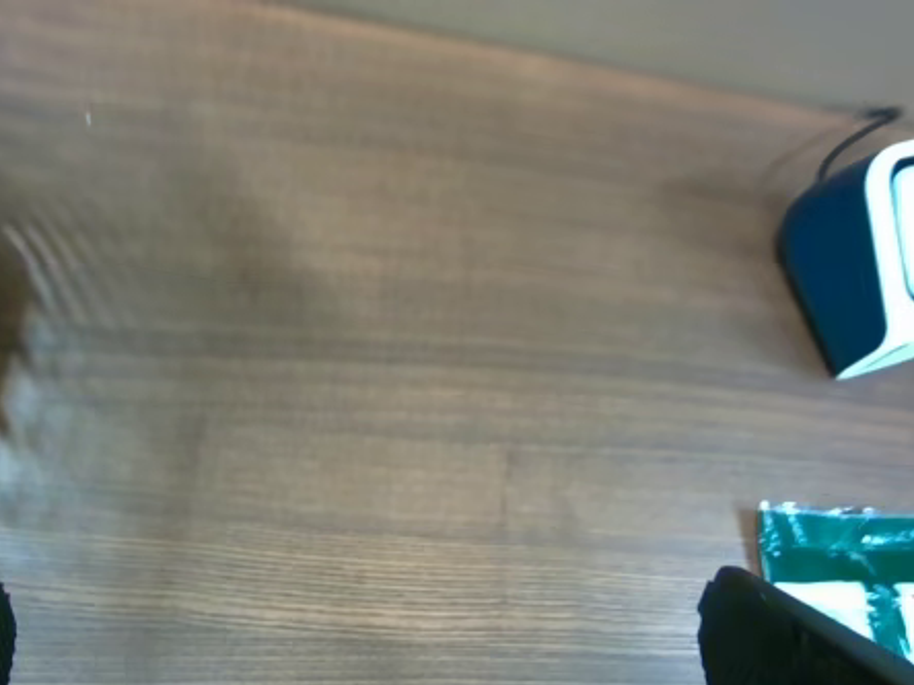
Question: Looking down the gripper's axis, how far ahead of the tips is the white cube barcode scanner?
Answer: 28.8 cm

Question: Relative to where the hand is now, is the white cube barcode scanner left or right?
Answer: Right

